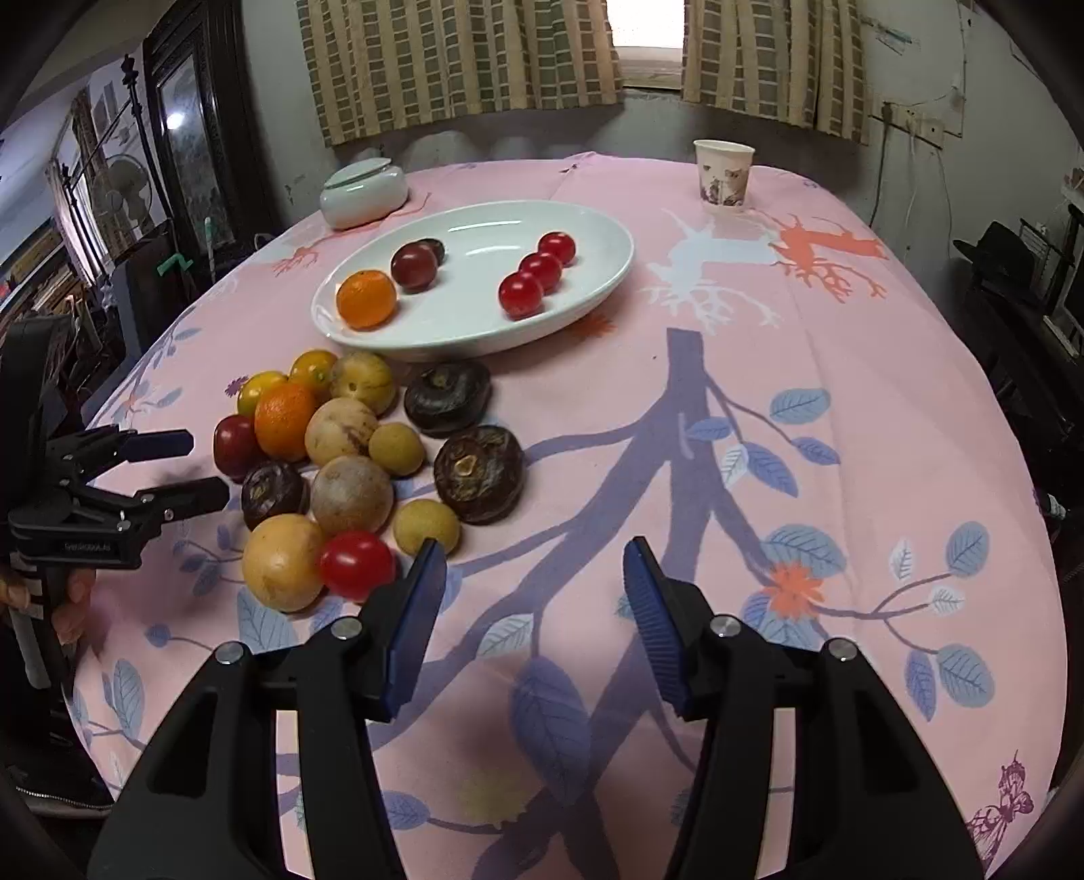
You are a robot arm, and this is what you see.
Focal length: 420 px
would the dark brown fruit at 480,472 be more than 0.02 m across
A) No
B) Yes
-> B)
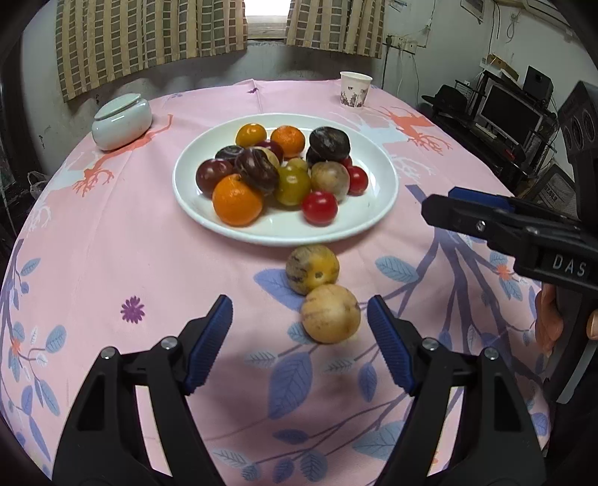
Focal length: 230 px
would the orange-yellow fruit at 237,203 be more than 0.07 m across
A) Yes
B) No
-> B)
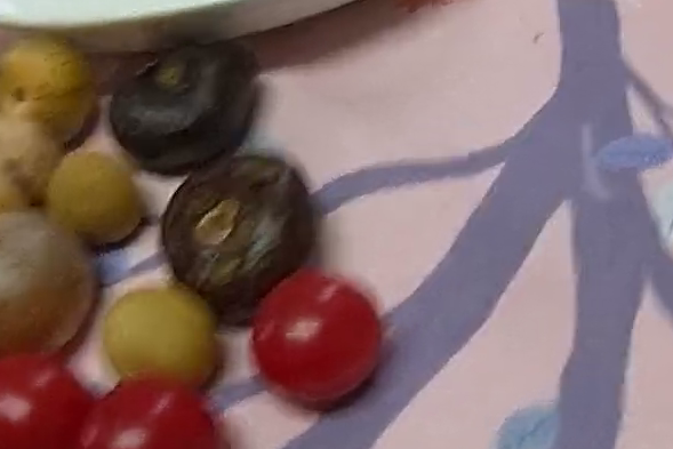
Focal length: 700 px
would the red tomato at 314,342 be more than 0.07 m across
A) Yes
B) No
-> B)
